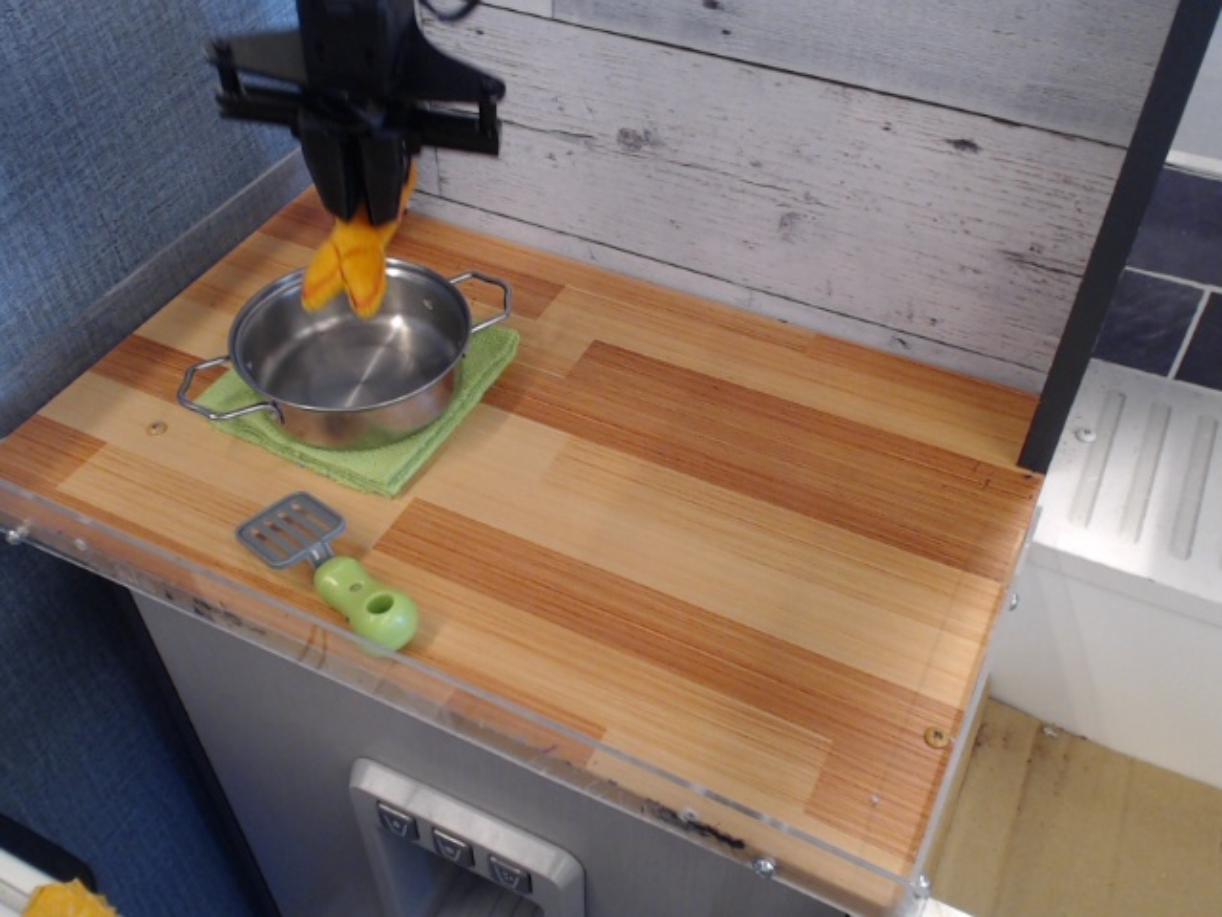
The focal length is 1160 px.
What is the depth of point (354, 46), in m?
0.378
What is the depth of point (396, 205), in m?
0.436
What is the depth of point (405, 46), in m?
0.407
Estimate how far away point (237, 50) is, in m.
0.399
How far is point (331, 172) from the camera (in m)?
0.424
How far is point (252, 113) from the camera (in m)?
0.416
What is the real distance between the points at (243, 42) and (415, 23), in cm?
6.0
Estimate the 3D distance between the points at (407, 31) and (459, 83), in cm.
2.8
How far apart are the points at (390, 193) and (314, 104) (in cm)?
4.1
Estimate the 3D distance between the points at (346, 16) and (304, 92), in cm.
4.7
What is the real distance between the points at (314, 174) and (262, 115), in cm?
2.7
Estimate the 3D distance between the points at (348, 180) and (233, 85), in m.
0.052
